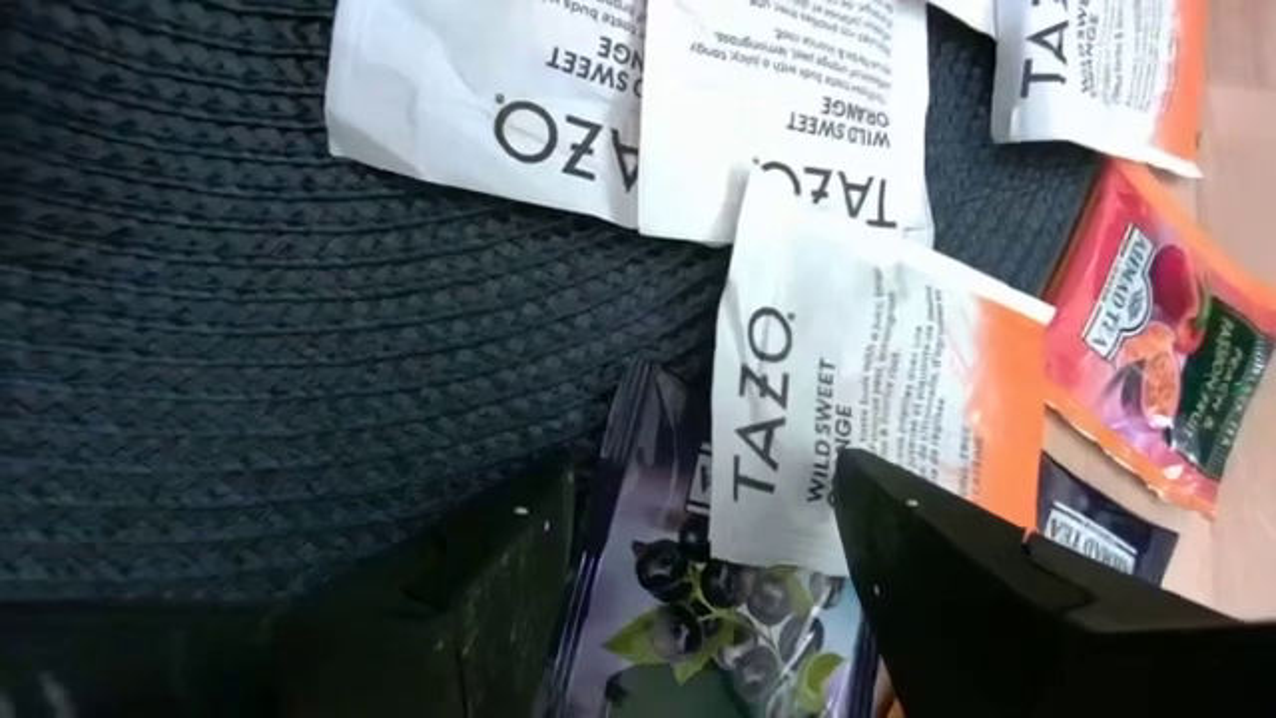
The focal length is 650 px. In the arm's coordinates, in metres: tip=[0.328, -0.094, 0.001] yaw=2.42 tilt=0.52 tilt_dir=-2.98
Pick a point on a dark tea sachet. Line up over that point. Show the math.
Dark tea sachet: pixel (728, 619)
Where the gripper would land: (703, 477)
Gap right in the image: about 0.004 m
Gap up in the image: about -0.024 m
Image right, in the arm's axes = (cos(yaw), sin(yaw)) = (cos(2.42), sin(2.42)) = (-0.751, 0.661)
Image up, in the arm's axes = (-sin(yaw), cos(yaw)) = (-0.661, -0.751)
Move = gap right * image right + gap up * image up = 0.004 * (-0.751, 0.661) + (-0.024) * (-0.661, -0.751) = (0.013, 0.021) m
New position = tip + move = (0.328, -0.094) + (0.013, 0.021) = (0.341, -0.073) m
Length of the move = sqrt(0.013^2 + 0.021^2) = 0.025 m
Lined up to begin with (within 0.02 m)? 0.025 >= 0.02, so no
